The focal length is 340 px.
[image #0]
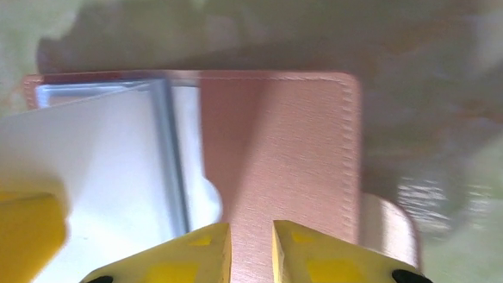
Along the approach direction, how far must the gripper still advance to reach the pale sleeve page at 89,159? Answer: around 2.9 centimeters
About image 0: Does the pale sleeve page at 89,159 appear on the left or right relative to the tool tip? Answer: left
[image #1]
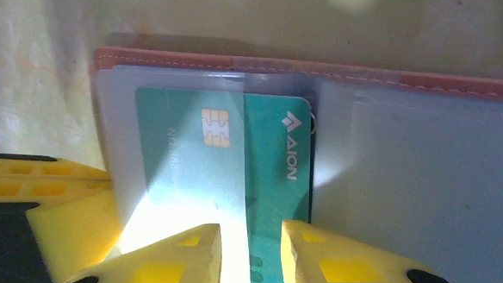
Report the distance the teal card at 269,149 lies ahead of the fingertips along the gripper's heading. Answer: around 1.1 centimeters
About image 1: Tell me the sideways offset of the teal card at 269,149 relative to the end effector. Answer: right 0.5 centimeters
